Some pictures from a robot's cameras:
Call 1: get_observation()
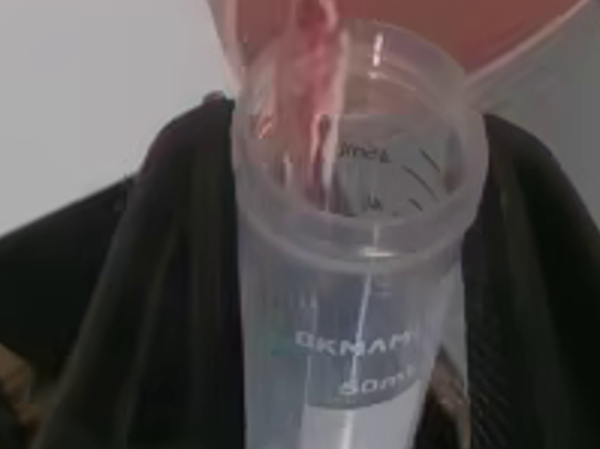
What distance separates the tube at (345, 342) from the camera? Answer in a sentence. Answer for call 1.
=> The z-distance from the camera to the tube at (345, 342) is 4.6 inches.
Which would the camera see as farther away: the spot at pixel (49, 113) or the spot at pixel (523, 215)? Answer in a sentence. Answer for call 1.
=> Of the pair the spot at pixel (49, 113) and the spot at pixel (523, 215), the one farther out is the spot at pixel (49, 113).
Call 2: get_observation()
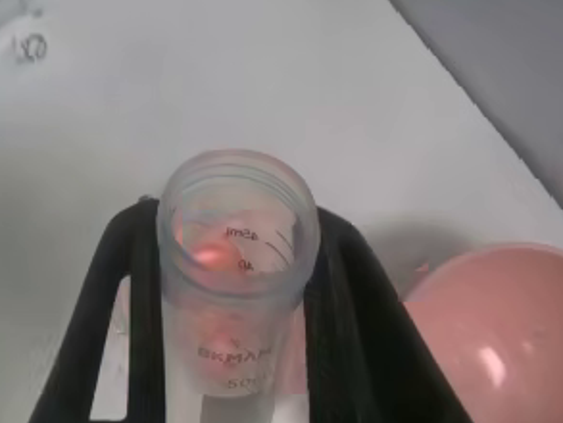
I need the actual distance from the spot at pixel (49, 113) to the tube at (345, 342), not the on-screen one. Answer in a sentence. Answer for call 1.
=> The vector from the spot at pixel (49, 113) to the tube at (345, 342) has a length of 9.5 inches.
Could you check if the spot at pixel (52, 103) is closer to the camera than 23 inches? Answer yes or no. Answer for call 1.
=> yes
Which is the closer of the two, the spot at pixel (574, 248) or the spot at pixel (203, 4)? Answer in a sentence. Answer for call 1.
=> Comparing how far the spot at pixel (574, 248) and the spot at pixel (203, 4) are from the camera, the nearer is the spot at pixel (574, 248).
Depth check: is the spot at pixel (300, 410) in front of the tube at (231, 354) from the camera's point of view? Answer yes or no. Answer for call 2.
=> no
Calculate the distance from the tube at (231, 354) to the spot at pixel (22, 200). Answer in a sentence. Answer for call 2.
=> Measured point to point, the tube at (231, 354) and the spot at pixel (22, 200) are 9.5 inches apart.
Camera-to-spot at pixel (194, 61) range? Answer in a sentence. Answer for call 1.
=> By my estimate, the spot at pixel (194, 61) is 13.9 inches from the camera.
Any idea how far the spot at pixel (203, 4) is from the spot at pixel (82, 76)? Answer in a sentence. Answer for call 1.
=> The real-world distance between the spot at pixel (203, 4) and the spot at pixel (82, 76) is approximately 1.9 inches.
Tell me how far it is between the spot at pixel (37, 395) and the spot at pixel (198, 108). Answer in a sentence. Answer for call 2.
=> From the spot at pixel (37, 395) to the spot at pixel (198, 108) it is 7.1 inches.
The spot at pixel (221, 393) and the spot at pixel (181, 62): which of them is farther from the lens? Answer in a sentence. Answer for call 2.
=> Between the spot at pixel (221, 393) and the spot at pixel (181, 62), the object deeper in the scene is the spot at pixel (181, 62).
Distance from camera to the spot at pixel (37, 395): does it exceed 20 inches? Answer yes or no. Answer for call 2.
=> no
